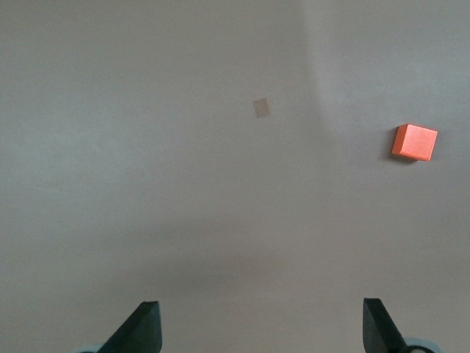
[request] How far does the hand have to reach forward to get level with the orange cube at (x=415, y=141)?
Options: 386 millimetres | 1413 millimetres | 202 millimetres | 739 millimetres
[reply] 386 millimetres
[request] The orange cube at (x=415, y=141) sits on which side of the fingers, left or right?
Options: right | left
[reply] right
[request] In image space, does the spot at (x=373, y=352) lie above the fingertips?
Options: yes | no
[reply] no
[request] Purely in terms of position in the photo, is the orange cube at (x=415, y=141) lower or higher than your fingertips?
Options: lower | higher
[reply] higher
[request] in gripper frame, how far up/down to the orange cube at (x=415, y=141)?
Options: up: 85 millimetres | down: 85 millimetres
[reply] up: 85 millimetres
